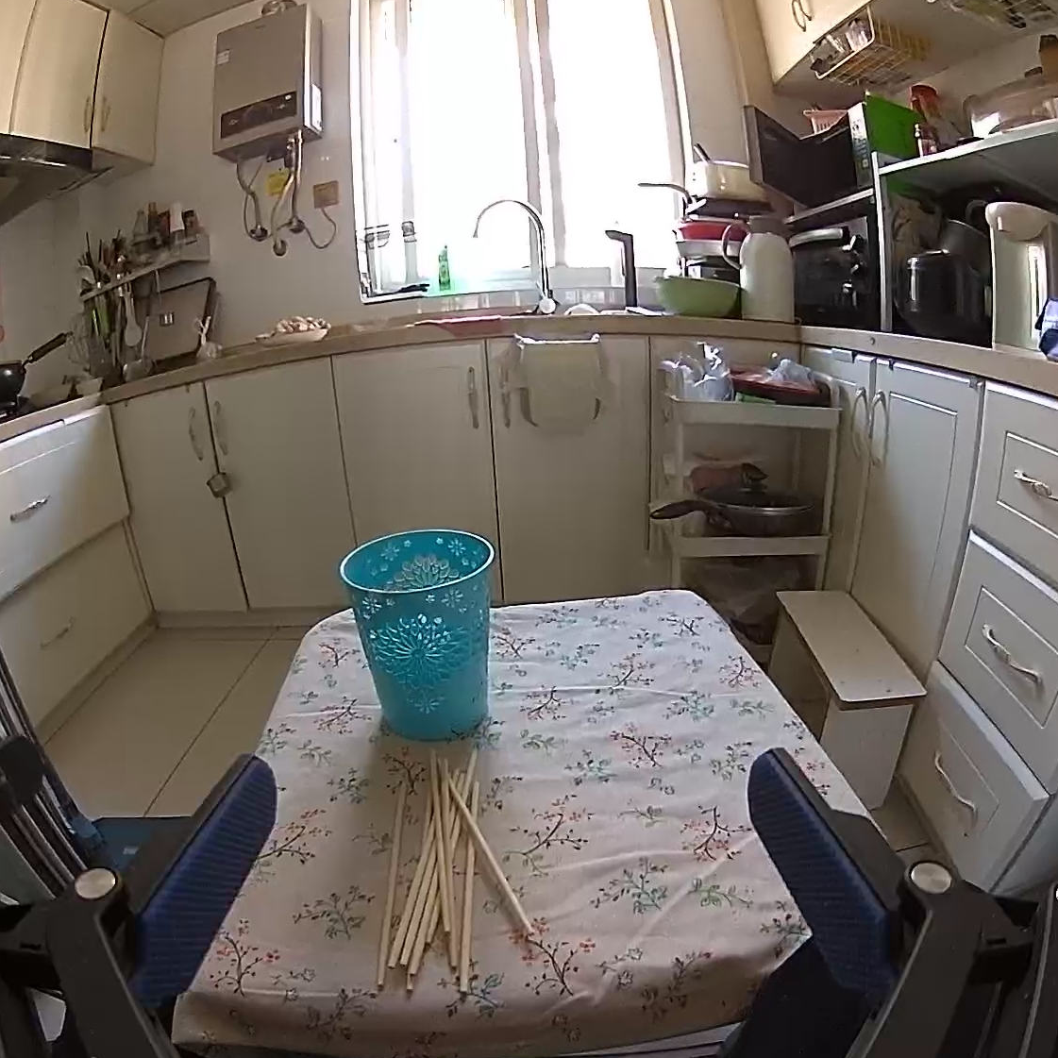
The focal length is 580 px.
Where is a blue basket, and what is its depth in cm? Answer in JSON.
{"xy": [399, 619], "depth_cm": 43.9}
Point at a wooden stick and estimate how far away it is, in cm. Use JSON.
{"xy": [504, 888], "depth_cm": 34.8}
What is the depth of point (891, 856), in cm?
7.0
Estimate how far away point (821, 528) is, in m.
1.114
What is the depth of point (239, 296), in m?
1.611
